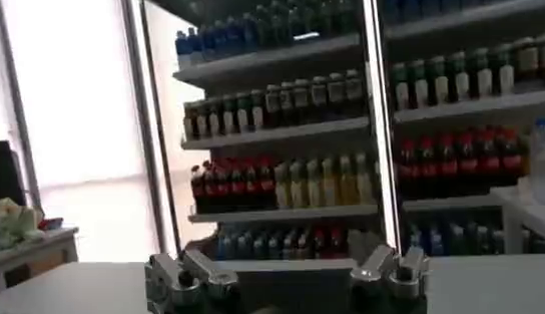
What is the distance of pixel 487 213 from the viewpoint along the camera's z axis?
1.360 metres

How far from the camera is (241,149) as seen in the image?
1.921 m

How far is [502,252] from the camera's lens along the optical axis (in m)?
1.208

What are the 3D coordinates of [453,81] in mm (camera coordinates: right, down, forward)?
(704, -292, 1290)

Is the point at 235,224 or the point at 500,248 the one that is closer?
the point at 500,248

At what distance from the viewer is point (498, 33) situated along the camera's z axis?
1.338 m

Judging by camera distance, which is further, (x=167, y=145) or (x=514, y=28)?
(x=167, y=145)

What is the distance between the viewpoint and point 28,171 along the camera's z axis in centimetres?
285.2

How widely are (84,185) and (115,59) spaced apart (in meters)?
1.030

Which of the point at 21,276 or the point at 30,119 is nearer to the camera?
the point at 21,276

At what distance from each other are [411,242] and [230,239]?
0.807 meters

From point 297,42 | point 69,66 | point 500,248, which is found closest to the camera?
point 500,248

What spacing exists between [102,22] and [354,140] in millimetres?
2027

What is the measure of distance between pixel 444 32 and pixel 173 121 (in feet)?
5.641

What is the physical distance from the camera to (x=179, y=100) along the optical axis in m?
2.294

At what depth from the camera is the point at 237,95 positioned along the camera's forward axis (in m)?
1.567

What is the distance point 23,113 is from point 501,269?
3.405 metres

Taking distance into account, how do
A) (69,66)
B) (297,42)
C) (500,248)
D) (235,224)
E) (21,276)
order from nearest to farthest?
(500,248) < (297,42) < (235,224) < (21,276) < (69,66)

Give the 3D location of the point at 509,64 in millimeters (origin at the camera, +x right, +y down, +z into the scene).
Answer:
(881, -342, 1228)

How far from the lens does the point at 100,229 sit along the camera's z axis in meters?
2.667

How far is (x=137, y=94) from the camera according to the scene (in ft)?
7.844

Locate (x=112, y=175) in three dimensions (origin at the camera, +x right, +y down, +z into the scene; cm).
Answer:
(-124.0, 14.1, 257.2)

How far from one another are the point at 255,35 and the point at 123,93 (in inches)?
54.19
